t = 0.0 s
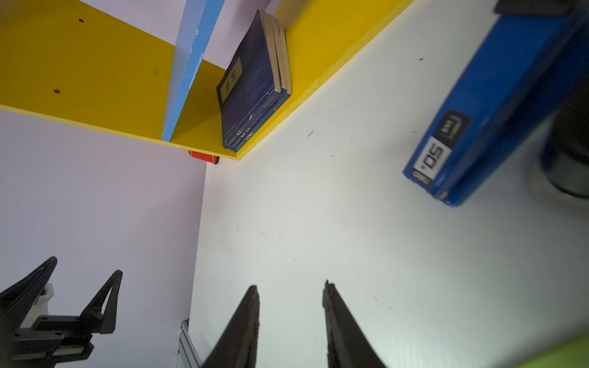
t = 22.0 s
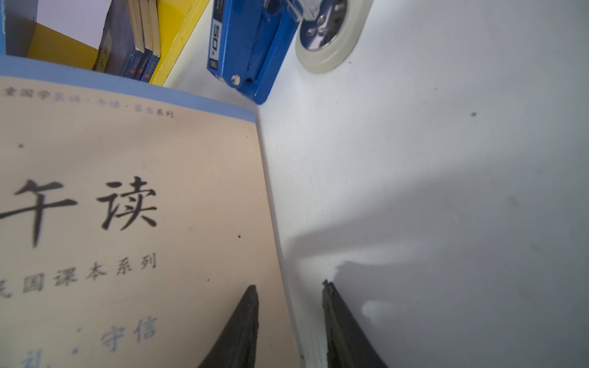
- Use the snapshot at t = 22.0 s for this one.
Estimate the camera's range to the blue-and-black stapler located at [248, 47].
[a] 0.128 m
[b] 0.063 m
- a
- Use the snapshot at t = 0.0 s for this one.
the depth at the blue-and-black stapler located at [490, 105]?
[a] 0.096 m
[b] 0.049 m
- a
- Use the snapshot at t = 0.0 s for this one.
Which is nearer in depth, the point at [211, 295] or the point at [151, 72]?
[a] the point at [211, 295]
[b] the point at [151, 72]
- b
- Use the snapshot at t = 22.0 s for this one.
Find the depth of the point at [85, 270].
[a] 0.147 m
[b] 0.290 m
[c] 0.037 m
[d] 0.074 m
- d
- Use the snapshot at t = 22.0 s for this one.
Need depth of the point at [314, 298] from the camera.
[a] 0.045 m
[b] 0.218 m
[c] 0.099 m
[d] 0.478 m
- c
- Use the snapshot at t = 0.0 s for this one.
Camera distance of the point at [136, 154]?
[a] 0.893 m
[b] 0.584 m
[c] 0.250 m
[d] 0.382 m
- b
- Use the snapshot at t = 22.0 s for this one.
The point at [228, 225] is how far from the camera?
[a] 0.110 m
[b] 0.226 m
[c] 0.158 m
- a
